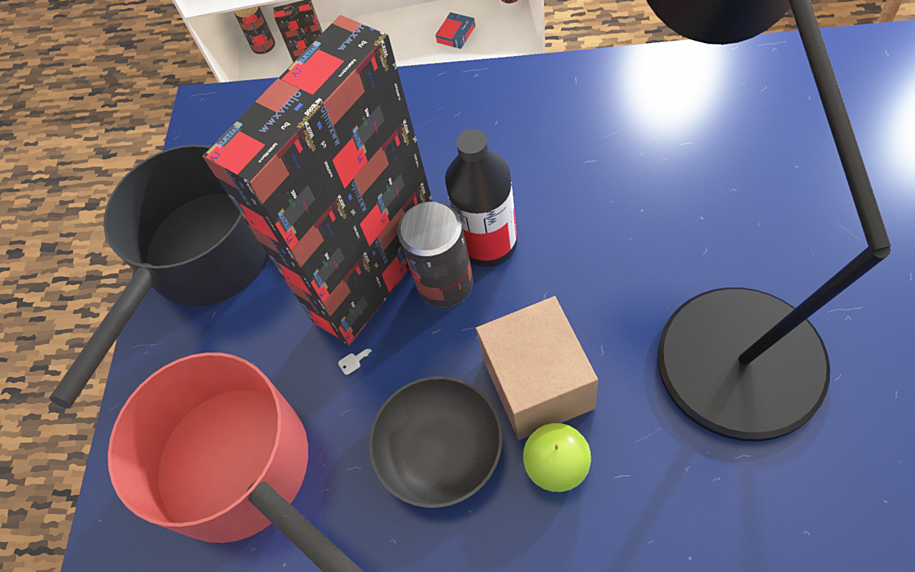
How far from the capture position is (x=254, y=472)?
787 mm

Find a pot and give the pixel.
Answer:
(168,231)

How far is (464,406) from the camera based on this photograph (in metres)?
0.784

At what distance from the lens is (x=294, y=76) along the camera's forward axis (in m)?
0.630

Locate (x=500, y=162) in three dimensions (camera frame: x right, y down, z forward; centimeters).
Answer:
(4.4, -12.5, 76.6)

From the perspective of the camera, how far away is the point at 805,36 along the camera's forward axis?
49.2cm

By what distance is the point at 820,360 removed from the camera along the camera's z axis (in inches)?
29.73

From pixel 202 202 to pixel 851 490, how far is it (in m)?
0.803

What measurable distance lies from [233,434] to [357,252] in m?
0.242

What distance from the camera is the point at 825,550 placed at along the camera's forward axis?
688 millimetres

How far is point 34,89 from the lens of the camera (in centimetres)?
207.9

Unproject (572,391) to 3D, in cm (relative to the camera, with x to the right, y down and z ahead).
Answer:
(10.9, 9.9, 70.8)

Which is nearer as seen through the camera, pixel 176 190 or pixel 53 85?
pixel 176 190

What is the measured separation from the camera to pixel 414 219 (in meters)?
0.772

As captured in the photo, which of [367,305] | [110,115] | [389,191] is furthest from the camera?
[110,115]

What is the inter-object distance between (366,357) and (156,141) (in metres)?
1.356

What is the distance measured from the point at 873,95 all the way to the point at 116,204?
0.921m

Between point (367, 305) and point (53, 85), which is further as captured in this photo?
point (53, 85)
